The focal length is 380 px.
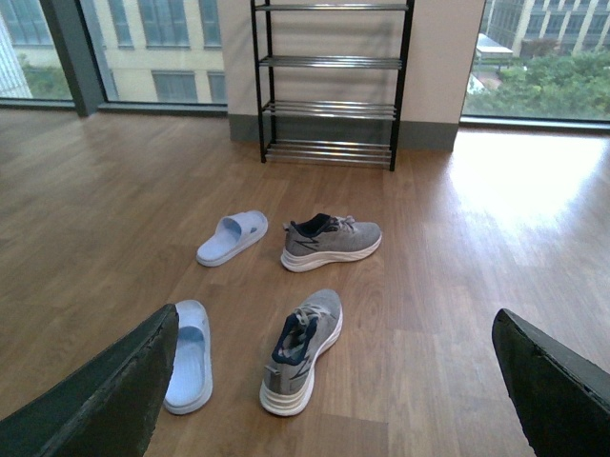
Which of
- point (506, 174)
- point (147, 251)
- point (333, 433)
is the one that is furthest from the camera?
point (506, 174)

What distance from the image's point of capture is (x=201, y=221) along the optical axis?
1119 millimetres

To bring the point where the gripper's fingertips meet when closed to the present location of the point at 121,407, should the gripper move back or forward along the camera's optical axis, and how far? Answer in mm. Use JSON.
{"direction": "back", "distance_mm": 26}

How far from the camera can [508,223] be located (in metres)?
1.109

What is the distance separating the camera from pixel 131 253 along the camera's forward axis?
3.223 feet

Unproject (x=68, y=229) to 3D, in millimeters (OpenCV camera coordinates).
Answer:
(-676, -9, 1074)

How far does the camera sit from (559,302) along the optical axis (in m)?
0.825

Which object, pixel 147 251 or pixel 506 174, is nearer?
pixel 147 251

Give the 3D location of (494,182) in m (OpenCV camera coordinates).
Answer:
(0.675, -0.181, 1.349)

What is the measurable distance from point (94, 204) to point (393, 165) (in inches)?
41.01

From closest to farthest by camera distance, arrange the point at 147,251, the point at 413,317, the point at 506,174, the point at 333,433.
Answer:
1. the point at 333,433
2. the point at 413,317
3. the point at 147,251
4. the point at 506,174

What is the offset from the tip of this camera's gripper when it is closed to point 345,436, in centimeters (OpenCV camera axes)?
(5.5, 29.4, 48.5)

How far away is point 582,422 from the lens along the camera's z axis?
7.1 centimetres

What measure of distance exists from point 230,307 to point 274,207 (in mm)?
454

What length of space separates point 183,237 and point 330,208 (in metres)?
0.447

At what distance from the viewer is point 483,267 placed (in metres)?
0.933

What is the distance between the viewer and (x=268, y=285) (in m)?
0.881

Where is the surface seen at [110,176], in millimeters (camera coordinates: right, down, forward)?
(-714, -207, 1381)

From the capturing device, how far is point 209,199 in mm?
1234

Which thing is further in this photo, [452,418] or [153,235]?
[153,235]

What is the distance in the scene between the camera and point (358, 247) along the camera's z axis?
3.040ft

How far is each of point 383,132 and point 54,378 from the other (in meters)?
1.331

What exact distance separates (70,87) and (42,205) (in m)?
1.026

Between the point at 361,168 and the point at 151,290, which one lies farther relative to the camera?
the point at 361,168

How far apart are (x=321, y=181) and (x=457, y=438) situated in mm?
936

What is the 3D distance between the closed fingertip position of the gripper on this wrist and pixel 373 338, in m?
0.680

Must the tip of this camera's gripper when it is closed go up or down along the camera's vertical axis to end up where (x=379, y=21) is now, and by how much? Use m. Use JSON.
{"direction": "up", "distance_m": 0.748}
